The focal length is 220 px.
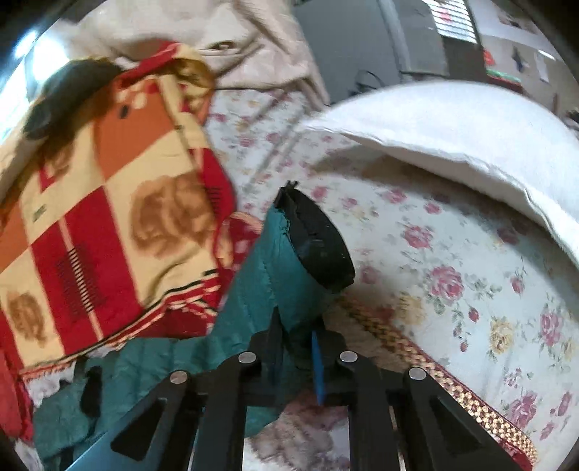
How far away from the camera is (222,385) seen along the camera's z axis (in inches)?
2.46

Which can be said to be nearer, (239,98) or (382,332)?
(382,332)

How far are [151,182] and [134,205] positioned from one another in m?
0.051

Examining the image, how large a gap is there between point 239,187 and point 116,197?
242 millimetres

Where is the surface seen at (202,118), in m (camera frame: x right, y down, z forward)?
(-0.174, -0.272, 0.351)

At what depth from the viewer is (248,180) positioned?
15.48 inches

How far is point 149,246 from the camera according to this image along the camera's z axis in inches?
12.99

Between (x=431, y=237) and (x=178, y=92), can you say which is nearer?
(x=431, y=237)

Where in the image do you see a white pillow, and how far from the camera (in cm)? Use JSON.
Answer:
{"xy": [452, 134], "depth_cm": 14.0}

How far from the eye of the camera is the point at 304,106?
44.3 cm

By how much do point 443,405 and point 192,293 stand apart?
36.2 centimetres

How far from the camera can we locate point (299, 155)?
1.279ft

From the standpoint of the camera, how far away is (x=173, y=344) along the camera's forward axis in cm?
24.9

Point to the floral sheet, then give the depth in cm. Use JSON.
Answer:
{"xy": [452, 283], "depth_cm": 14.6}

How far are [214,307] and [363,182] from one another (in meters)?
0.275

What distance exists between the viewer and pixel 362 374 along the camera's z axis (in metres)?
0.067

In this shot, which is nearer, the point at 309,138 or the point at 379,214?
the point at 379,214

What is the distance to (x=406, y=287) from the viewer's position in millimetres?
165

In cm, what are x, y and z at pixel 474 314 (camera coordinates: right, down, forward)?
(13.8, 4.3, 12.2)
